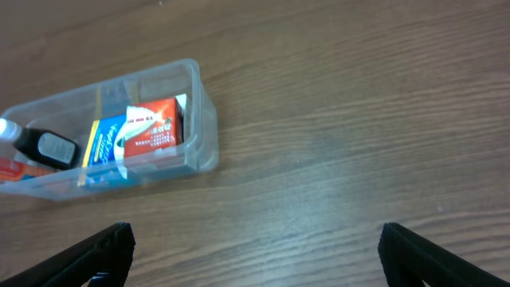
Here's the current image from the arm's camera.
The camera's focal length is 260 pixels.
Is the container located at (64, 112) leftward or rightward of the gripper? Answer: left
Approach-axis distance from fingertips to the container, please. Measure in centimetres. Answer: 30.9
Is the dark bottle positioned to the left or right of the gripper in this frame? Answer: left
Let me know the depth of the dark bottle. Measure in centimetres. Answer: 38.6
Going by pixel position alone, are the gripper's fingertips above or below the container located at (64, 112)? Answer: below
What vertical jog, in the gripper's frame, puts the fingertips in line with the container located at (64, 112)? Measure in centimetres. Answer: down: 5.3
